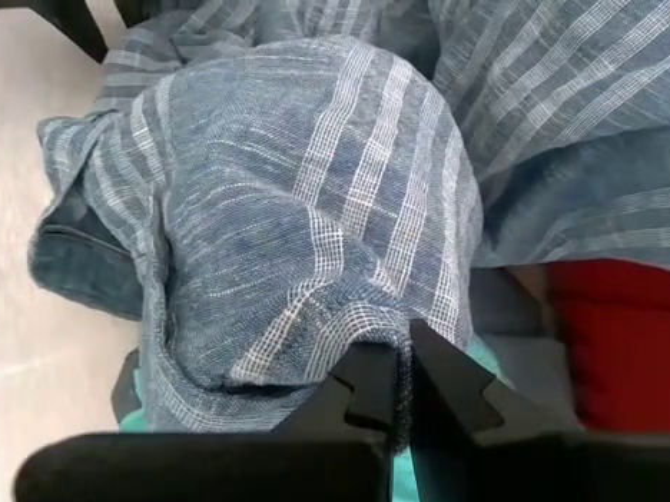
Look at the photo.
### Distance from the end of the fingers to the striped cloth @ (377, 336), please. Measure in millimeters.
21 millimeters

